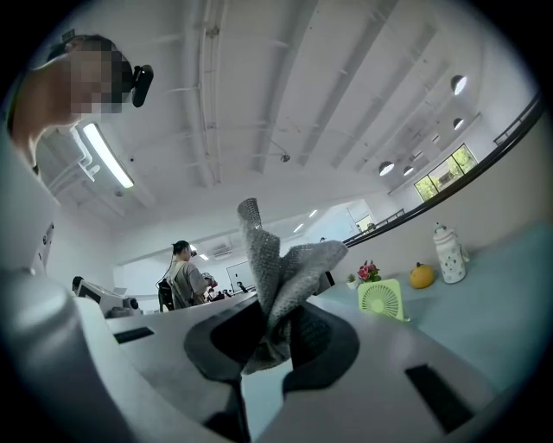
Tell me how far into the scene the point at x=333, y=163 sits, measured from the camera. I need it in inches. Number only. 165.9
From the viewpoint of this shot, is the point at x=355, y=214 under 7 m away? Yep.
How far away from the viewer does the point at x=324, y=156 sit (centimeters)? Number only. 377.8
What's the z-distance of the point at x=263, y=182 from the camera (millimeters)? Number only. 3326
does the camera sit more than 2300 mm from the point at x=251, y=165 Yep.
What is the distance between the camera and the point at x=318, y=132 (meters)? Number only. 2.849
